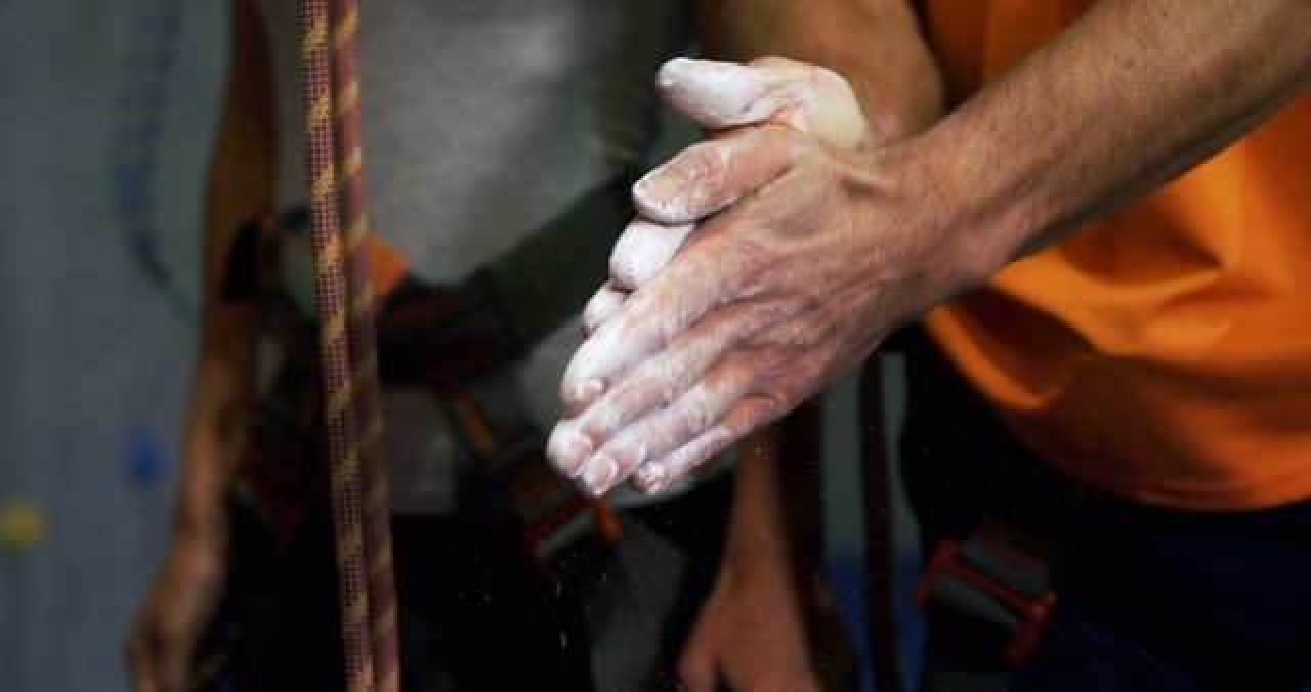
Measured from the camera, the harness buckle at pixel [992, 584] is 1.4 m away.
